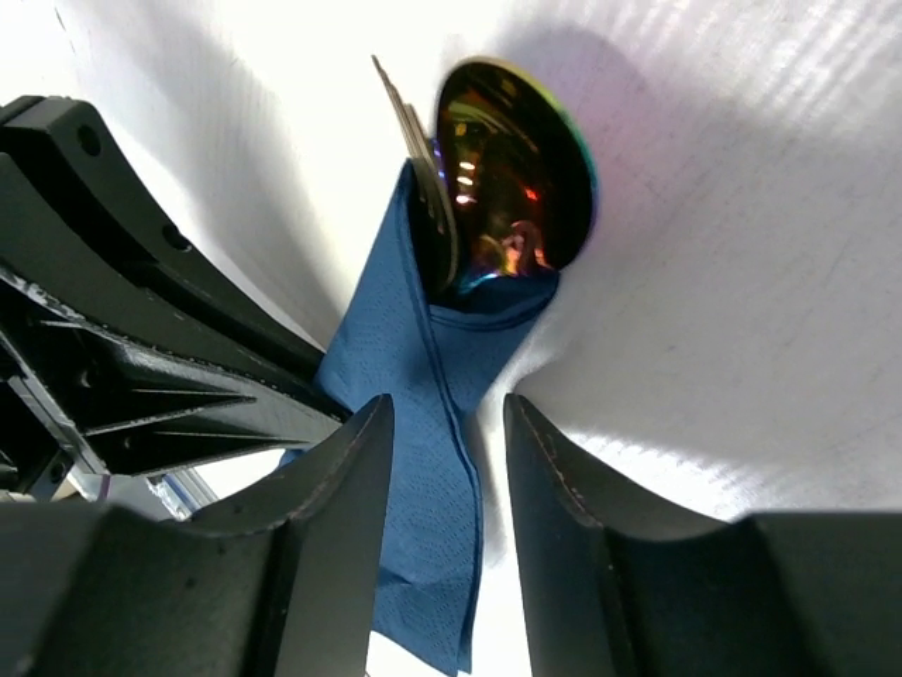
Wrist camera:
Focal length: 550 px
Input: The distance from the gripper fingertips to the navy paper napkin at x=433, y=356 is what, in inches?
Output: 0.6 inches
